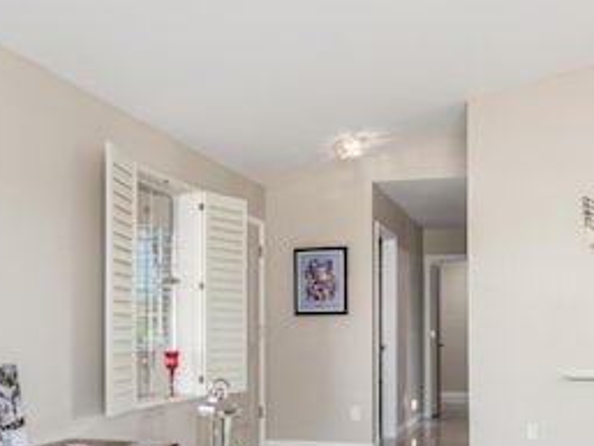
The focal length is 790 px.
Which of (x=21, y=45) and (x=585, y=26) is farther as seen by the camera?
(x=585, y=26)

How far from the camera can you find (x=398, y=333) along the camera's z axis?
301 inches

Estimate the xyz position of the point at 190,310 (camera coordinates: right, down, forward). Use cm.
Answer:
(-69, 58, 519)

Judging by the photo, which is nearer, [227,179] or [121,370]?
[121,370]

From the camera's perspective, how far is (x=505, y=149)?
222 inches

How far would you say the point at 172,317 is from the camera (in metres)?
5.26

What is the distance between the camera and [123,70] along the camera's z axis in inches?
168

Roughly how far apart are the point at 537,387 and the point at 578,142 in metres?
1.73

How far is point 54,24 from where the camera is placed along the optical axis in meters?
3.67

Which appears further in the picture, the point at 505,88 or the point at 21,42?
the point at 505,88

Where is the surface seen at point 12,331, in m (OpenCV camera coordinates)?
(-1.33, 0.52, 3.76)

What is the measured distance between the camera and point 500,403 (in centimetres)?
544

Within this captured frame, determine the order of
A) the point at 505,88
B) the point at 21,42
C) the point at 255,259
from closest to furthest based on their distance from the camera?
1. the point at 21,42
2. the point at 505,88
3. the point at 255,259

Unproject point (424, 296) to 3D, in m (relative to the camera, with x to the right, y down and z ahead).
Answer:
(1.53, 0.89, 9.35)

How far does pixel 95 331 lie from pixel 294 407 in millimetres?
2693

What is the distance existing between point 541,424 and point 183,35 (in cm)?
348

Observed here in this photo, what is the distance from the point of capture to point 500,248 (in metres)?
5.57

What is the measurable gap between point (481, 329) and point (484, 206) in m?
0.88

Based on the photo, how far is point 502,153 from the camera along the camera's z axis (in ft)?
18.5

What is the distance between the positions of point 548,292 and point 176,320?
2554 mm

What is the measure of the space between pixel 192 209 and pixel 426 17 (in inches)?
78.9

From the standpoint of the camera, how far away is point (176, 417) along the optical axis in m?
5.23

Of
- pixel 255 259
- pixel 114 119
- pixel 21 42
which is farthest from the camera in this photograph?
pixel 255 259
